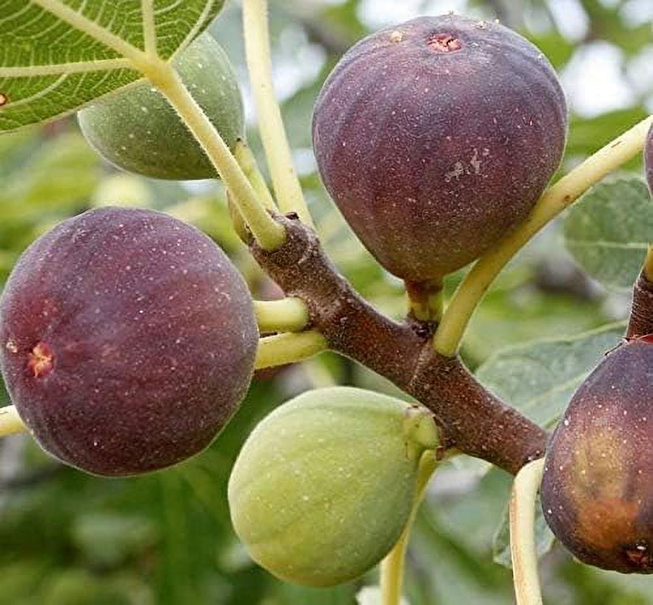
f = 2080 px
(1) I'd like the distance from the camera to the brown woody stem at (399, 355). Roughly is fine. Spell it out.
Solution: sixteen inches
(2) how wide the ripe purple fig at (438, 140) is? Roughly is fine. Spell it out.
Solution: two inches
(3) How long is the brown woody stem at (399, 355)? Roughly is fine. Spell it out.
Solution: three inches
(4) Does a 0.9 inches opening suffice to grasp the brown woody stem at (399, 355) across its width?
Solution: yes
